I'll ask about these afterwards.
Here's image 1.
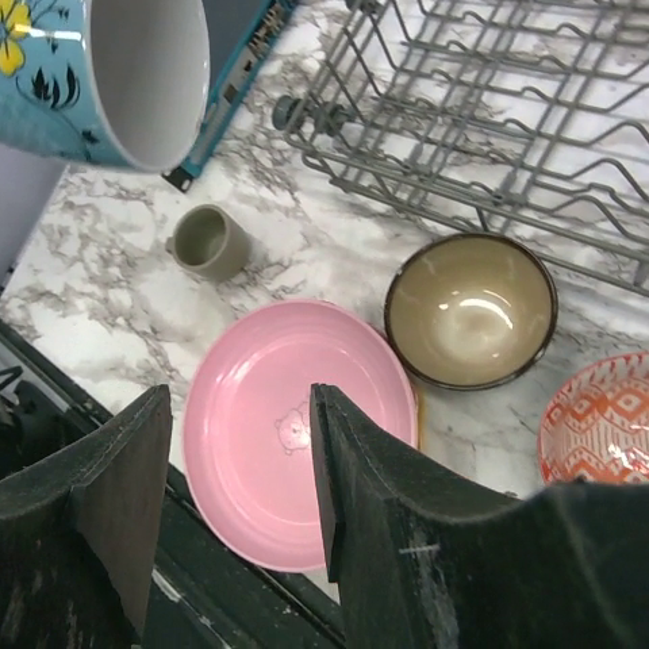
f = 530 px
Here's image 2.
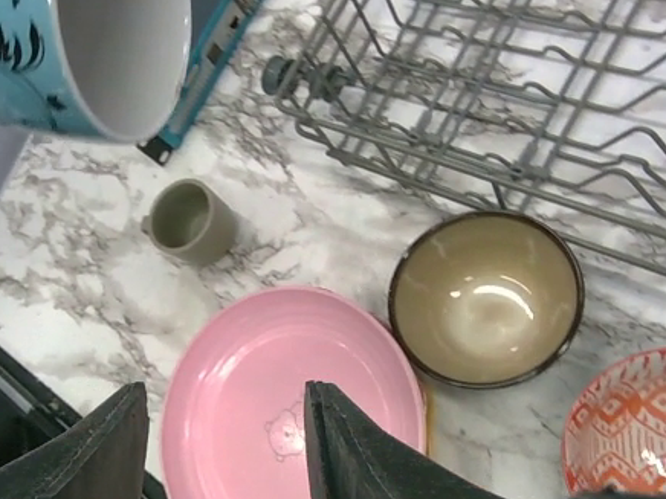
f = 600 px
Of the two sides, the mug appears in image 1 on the left.
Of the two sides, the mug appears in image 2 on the left.
